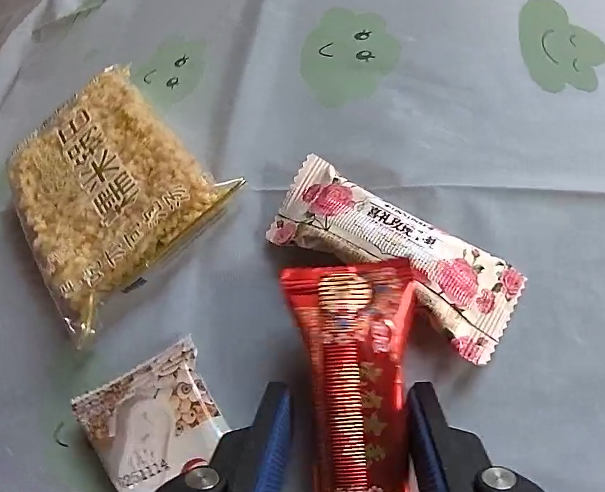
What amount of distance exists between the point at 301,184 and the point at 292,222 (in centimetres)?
1.4

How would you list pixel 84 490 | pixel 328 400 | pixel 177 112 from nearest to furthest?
pixel 328 400 → pixel 84 490 → pixel 177 112

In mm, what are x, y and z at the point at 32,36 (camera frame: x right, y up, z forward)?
(-222, 171, 277)

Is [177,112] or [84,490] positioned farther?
[177,112]

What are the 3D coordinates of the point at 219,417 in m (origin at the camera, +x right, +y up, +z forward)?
(-0.026, -0.051, 0.124)

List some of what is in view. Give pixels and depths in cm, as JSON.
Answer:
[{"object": "rose-printed packet", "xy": [394, 243], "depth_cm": 12.7}, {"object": "white packet", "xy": [158, 422], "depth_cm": 12.1}, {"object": "red packet", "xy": [359, 387], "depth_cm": 10.5}, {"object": "puffed-rice bar", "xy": [108, 200], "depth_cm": 15.4}]

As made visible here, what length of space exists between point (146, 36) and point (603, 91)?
0.238m

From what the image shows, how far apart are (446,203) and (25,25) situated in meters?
0.358

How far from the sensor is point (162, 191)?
150mm

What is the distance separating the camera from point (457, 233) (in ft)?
0.451

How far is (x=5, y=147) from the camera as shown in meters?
0.223

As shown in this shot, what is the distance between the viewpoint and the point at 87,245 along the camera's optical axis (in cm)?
15.0

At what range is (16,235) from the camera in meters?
0.187

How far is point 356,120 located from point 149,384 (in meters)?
0.121

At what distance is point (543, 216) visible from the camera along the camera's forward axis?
0.132 metres

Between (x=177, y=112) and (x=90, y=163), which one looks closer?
(x=90, y=163)

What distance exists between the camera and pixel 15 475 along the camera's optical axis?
136 millimetres

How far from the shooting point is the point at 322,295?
4.63 inches
